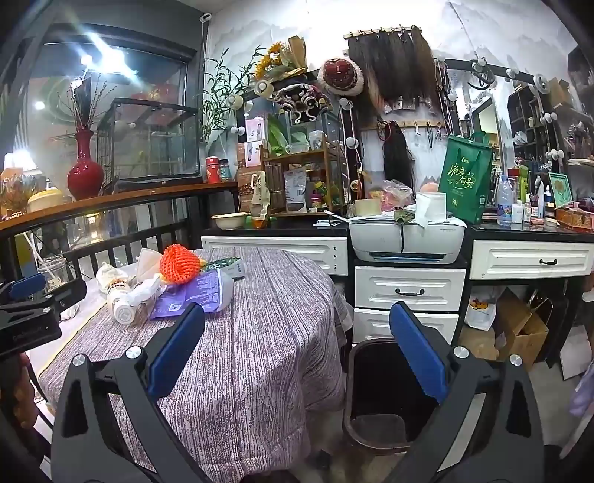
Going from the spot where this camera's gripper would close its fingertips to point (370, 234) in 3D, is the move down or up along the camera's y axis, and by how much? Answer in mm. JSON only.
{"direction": "up", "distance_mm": 59}

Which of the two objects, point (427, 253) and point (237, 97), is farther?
point (237, 97)

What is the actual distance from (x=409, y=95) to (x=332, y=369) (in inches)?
47.08

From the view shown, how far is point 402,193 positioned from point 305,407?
2.800 feet

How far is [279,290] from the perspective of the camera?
441 millimetres

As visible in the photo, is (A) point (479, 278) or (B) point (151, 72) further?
(B) point (151, 72)

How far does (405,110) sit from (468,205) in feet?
1.99

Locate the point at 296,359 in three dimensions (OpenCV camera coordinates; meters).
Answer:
(-0.002, 0.146, 0.255)

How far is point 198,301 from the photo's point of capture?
0.36 m

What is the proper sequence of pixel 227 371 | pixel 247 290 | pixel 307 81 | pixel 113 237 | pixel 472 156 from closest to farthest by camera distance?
pixel 227 371 < pixel 247 290 < pixel 472 156 < pixel 307 81 < pixel 113 237

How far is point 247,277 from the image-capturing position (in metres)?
0.53

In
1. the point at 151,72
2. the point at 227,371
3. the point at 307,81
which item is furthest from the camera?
the point at 151,72

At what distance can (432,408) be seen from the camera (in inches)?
13.05

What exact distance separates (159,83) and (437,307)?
2.55m

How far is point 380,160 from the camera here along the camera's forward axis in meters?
1.06

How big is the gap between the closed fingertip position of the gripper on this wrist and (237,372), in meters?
0.16

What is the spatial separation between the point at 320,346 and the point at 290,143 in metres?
1.09

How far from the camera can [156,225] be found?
1498 mm

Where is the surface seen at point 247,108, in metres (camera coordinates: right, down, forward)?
(-0.332, -0.864, 1.288)

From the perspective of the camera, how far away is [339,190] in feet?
3.64

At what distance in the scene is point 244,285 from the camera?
48.4 centimetres

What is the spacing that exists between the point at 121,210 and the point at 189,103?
0.99 meters

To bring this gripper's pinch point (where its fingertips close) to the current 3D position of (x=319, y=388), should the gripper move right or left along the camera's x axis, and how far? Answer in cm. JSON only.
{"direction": "right", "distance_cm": 3.3}

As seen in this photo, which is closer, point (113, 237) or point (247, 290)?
point (247, 290)

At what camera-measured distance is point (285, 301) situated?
15.63 inches

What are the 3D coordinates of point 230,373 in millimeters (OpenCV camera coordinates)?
(-77, 150, 220)

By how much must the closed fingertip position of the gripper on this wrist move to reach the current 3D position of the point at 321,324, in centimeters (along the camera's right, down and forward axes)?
(3.4, 8.9, 19.5)
